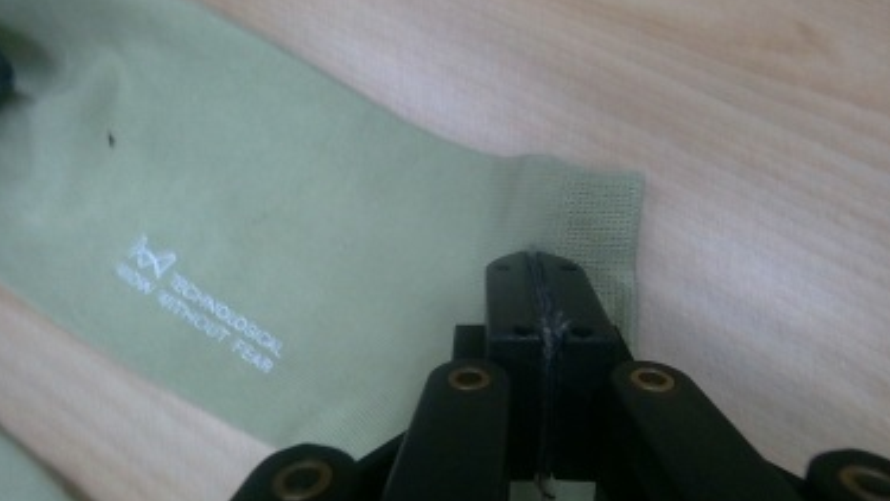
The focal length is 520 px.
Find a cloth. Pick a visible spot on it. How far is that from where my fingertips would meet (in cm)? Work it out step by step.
Where the fingertips would meet: at (519, 305), depth ≈ 11.2 cm
Cloth: at (255, 233), depth ≈ 11.9 cm
Forward = object depth - fingertip depth = 11.9 - 11.2 = 0.7 cm
Right of the fingertips ≈ -6.1 cm
Down from the fingertips ≈ -1.6 cm
Total distance = √(forward² + right² + down²) = √(0.7² + (-6.1)² + (-1.6)²) = 6.3 cm
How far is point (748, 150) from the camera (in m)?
0.121
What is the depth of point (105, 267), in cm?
11.9
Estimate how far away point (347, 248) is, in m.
0.118
